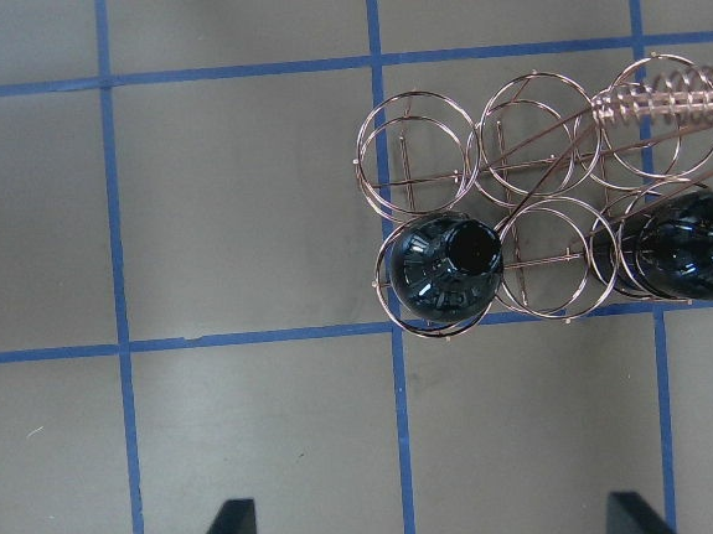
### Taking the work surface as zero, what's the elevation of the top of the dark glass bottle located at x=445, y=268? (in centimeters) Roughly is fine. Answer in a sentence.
It reaches 26cm.

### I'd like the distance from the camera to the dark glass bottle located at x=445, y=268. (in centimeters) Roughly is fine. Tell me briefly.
Estimated at 31cm.

